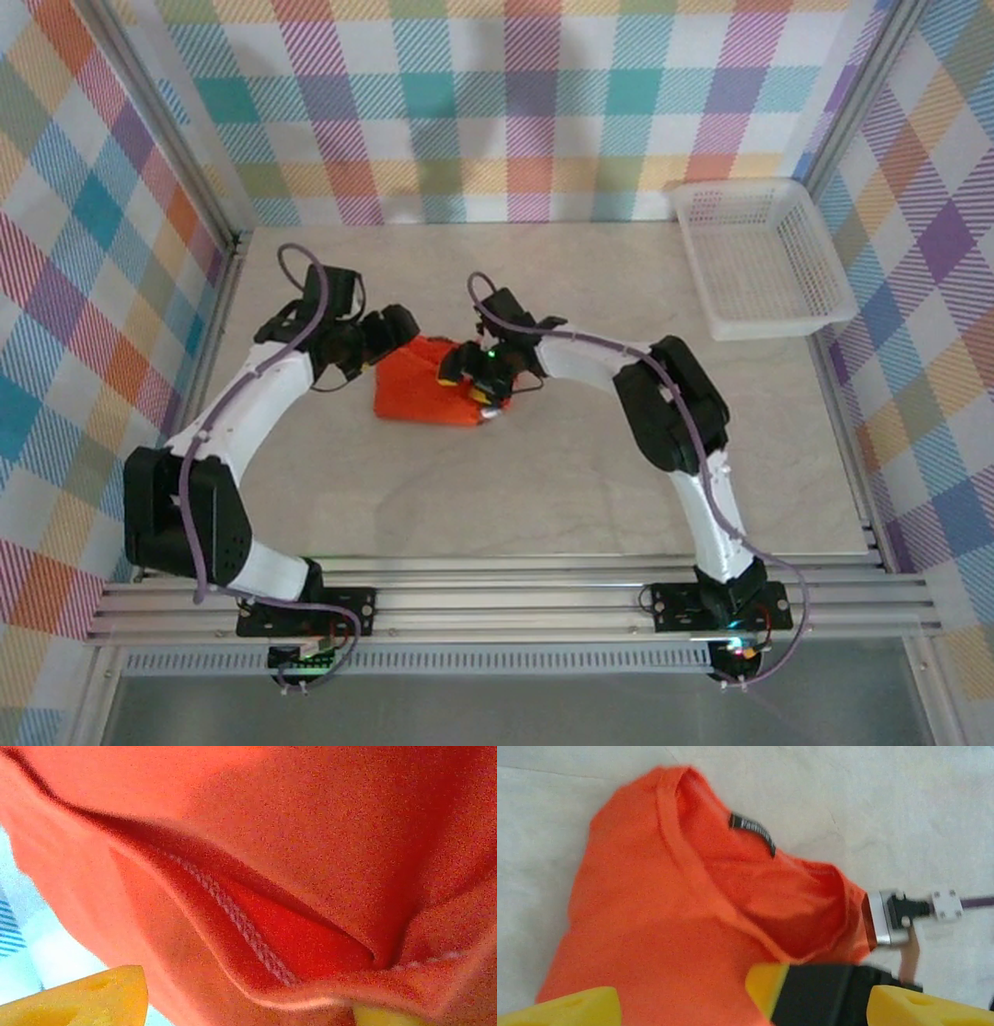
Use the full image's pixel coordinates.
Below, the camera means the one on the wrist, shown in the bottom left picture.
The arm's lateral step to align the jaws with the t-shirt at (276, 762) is 0.6 cm to the right.
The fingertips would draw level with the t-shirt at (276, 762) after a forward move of 2.1 cm.
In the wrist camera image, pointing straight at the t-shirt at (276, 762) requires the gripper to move up.
